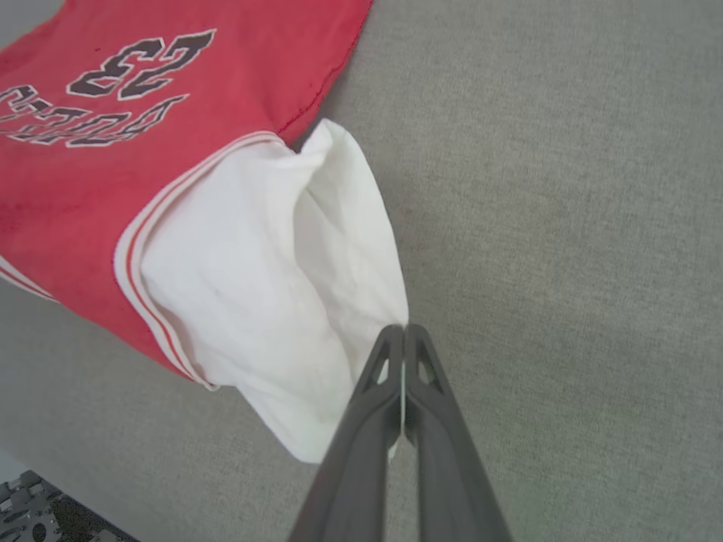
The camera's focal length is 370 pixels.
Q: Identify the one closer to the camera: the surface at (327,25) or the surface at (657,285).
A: The surface at (657,285).
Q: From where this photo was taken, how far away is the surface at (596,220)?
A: 191mm.
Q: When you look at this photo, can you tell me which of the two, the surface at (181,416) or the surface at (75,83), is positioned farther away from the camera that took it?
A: The surface at (75,83).
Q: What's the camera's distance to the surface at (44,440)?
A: 264mm.
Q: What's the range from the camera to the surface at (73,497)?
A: 256mm.
